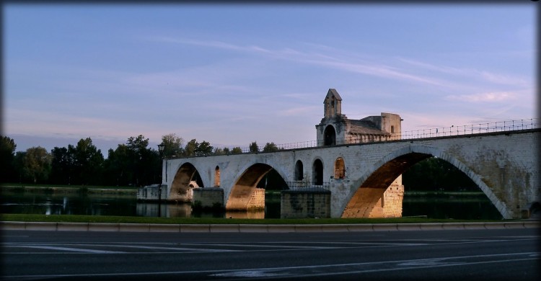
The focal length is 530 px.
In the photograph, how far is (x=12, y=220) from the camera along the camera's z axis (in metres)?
17.0

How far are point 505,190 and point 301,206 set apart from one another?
684 inches

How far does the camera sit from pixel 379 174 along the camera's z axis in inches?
1651

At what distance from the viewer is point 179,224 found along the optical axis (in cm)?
1725

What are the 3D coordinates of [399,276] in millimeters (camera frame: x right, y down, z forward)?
(2184, 2307, 9047)

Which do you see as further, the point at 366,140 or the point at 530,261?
the point at 366,140

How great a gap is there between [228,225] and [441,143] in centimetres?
2242

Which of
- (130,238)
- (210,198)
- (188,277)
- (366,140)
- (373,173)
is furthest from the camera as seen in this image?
(210,198)

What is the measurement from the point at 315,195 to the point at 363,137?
28.0 feet

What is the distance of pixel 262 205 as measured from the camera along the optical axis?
6762 cm

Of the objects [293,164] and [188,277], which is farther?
[293,164]

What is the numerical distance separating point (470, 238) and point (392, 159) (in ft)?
75.5

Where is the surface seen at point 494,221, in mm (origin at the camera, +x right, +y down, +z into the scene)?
(9267, 3357, 22062)

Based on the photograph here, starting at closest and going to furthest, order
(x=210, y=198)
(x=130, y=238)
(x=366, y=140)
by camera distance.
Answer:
(x=130, y=238) < (x=366, y=140) < (x=210, y=198)

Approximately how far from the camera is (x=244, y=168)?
62.1 m

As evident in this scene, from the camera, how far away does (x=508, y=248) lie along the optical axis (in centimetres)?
1316

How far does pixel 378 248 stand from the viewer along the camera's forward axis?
13.1 metres

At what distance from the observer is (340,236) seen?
16.3m

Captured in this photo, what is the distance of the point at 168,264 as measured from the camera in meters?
9.84

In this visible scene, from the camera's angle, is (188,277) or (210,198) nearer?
(188,277)

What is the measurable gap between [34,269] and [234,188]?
56.0 metres

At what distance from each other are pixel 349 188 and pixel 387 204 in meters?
6.17

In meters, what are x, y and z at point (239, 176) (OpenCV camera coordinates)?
(-3.63, 4.23, 63.19)
